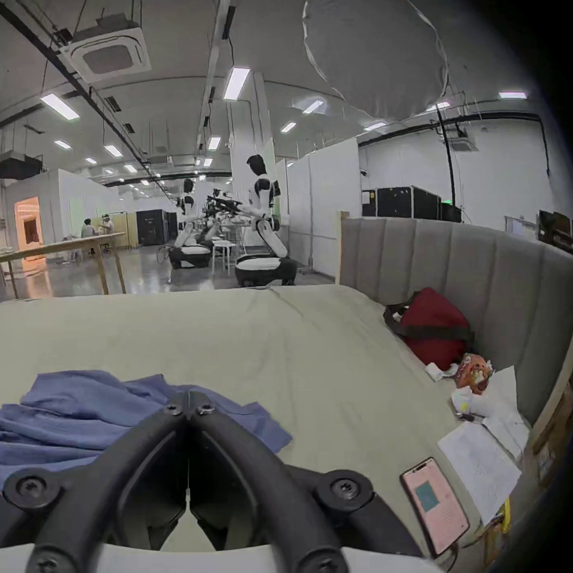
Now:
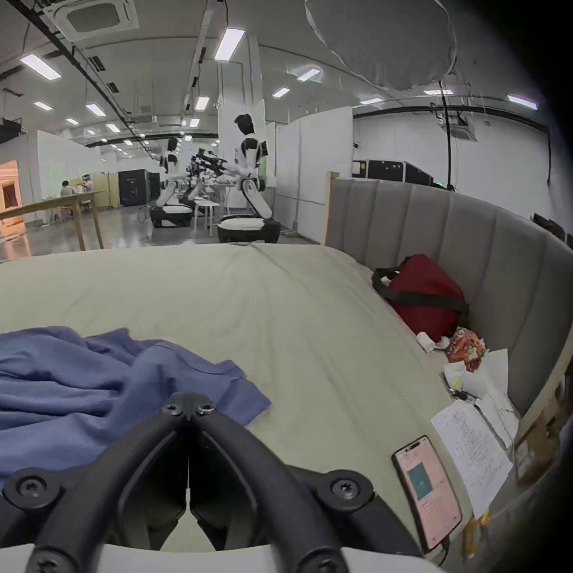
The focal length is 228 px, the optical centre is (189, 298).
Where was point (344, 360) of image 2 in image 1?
[356, 396]
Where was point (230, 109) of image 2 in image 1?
[241, 148]
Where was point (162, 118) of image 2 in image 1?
[176, 158]
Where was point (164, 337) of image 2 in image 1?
[196, 383]
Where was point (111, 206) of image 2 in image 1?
[130, 245]
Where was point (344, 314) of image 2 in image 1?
[357, 353]
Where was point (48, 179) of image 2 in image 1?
[69, 216]
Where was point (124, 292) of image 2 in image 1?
[154, 339]
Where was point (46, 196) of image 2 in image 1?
[67, 233]
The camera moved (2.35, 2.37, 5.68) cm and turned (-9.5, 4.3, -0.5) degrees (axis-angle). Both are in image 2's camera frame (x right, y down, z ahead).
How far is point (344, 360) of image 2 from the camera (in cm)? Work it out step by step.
Same point in image 1: (356, 396)
Lens distortion: too large to triangulate
Depth by eye ≈ 33.0 cm
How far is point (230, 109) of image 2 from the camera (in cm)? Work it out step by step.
Same point in image 1: (241, 148)
Lens distortion: too large to triangulate
Depth by eye ≈ 429.9 cm
